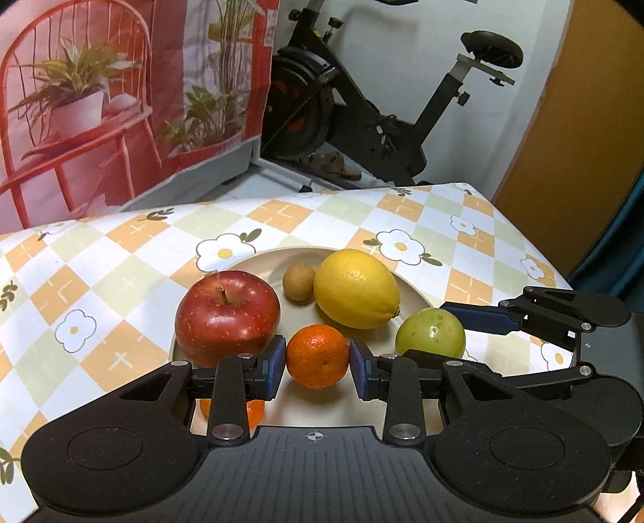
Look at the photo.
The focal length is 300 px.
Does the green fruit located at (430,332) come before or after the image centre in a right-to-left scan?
before
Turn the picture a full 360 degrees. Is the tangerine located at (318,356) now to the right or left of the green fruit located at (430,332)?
left
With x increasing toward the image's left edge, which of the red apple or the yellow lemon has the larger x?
the red apple
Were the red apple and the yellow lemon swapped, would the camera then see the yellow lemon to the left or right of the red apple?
left
